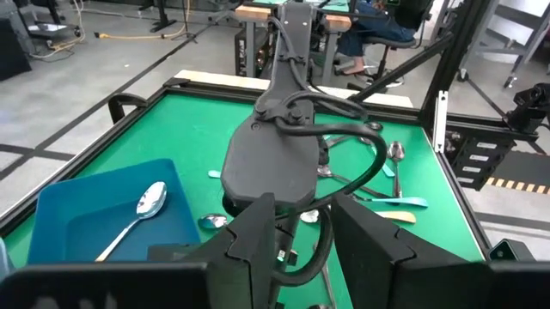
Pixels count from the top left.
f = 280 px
pixel <481, 45> vs pixel <526, 137> depth delta	2847 mm
pixel <159, 63> vs pixel <287, 155> depth delta	2846 mm
pixel <400, 102> vs pixel <405, 171> depth delta	251 mm
pixel <111, 106> depth from viewpoint	701 mm
measured distance pixel <287, 155> to pixel <526, 137>	841 mm
